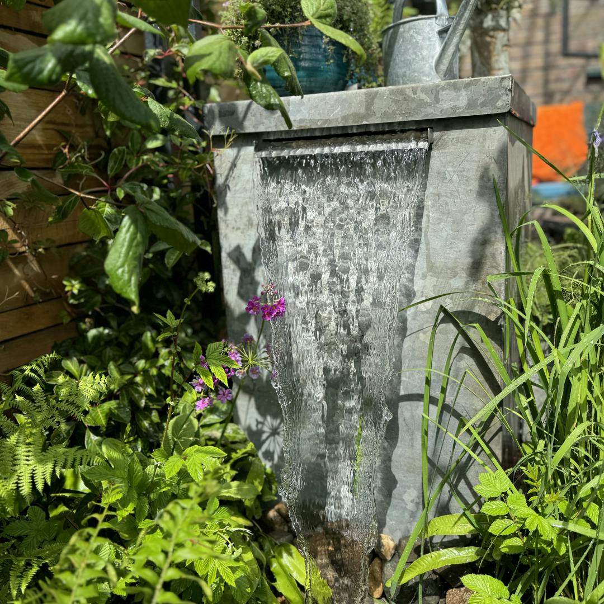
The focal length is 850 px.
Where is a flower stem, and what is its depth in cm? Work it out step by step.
Location: (237, 392)
Edges: (218, 444), (264, 322)
Span in the image = √((264 − 218)² + (444 − 322)²) = 130 px
Real span ≈ 25.9 cm
Depth = focal length × real span ÷ span in the image = 850 × 25.9 ÷ 130 = 169.3 cm
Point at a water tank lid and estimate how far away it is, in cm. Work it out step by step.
Location: (377, 107)
Edges: (206, 119), (525, 95)
Span in the image = √((525 − 206)² + (119 − 95)²) = 320 px
Real span ≈ 59.6 cm
Depth = focal length × real span ÷ span in the image = 850 × 59.6 ÷ 320 = 158.3 cm
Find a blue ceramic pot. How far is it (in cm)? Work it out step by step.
Location: (312, 62)
Edges: (265, 67), (347, 70)
Span in the image = √((347 − 265)² + (70 − 67)²) = 82 px
Real span ≈ 16.7 cm
Depth = focal length × real span ÷ span in the image = 850 × 16.7 ÷ 82 = 173.1 cm
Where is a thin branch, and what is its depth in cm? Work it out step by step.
Location: (241, 27)
Edges: (189, 22), (311, 23)
Span in the image = √((311 − 189)² + (23 − 22)²) = 122 px
Real span ≈ 18.7 cm
Depth = focal length × real span ÷ span in the image = 850 × 18.7 ÷ 122 = 130.3 cm
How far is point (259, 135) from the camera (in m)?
1.722
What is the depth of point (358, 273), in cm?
163.5
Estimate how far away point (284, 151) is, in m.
1.661
